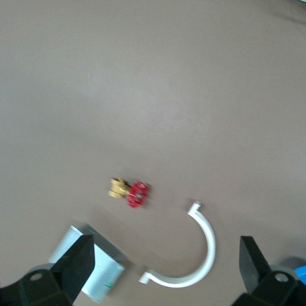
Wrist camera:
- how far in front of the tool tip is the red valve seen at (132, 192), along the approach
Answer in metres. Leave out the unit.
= 0.297
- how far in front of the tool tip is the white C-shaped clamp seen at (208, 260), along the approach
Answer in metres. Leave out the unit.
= 0.288
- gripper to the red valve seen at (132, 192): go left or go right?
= left
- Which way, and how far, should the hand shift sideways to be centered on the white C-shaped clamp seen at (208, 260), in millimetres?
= right: 59
